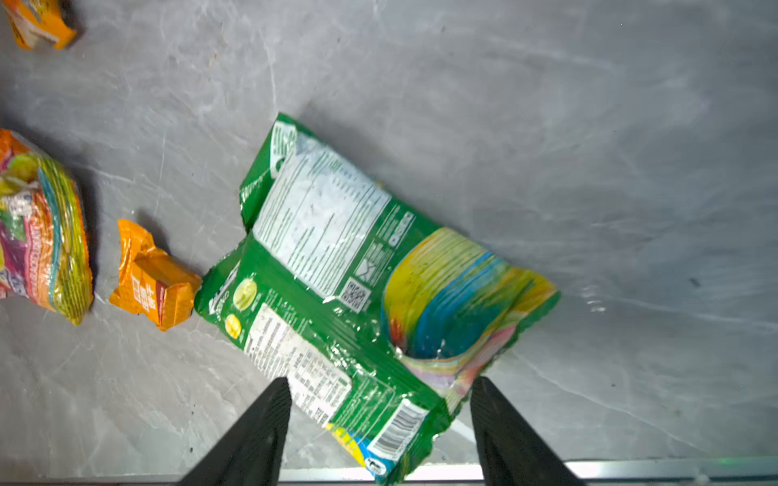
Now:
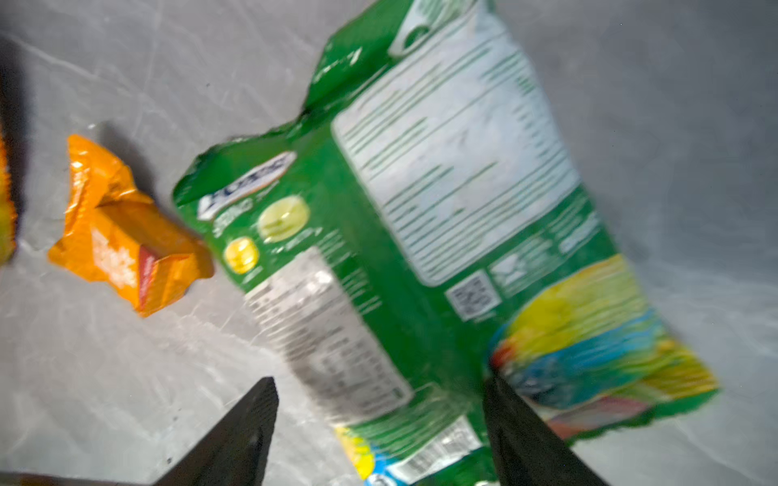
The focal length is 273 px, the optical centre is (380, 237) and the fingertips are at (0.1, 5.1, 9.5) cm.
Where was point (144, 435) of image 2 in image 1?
[174, 430]
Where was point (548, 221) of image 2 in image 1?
[375, 231]
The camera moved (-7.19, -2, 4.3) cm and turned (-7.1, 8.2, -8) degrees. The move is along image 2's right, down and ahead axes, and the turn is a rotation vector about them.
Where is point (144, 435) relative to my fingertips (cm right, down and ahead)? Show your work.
In image 1: (174, 430)
Lens distortion: small
Without the rotation = (174, 430) rotated by (7.1, -8.2, 8) degrees = (99, 371)
Parallax in y = 371 - 435 = -64 px
Pixels from centre = 371 - 237 = 134 px
Depth = (focal length * move down - pixels from centre * move ahead) / parallax = (273 * (-2) - 134 * 4.3) / (-64) = (-546 - 576.2) / (-64) = -1122.2 / (-64) = 17.5 cm
Right of the camera ≈ -15.2 cm
Down from the camera ≈ 11.9 cm
Offset = (right, down, depth) - fingertips = (-15.2, 11.9, 17.5) - (0.1, 5.1, 9.5) = (-15.3, 6.8, 8.0) cm
Between the fingers? no
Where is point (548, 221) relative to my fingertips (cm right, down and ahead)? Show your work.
In image 1: (375, 231)
Lens distortion: small
Without the rotation = (375, 231) rotated by (7.1, -8.2, 8) degrees = (339, 193)
Parallax in x = 339 - 548 = -209 px
Pixels from centre = 339 - 380 = -41 px
Depth = (focal length * move right - pixels from centre * move ahead) / parallax = (273 * (-7.19) - (-41) * 4.3) / (-209) = (-1962.87 - (-176.3)) / (-209) = -1786.57 / (-209) = 8.5 cm
Right of the camera = (x - centre x) * depth / focal length = (548 - 380) * 8.5 / 273 = 5.2 cm
Down from the camera = (y - centre y) * depth / focal length = (221 - 237) * 8.5 / 273 = -0.5 cm
Offset = (right, down, depth) - fingertips = (5.2, -0.5, 8.5) - (0.1, 5.1, 9.5) = (5.1, -5.6, -1.0) cm
Between the fingers? no
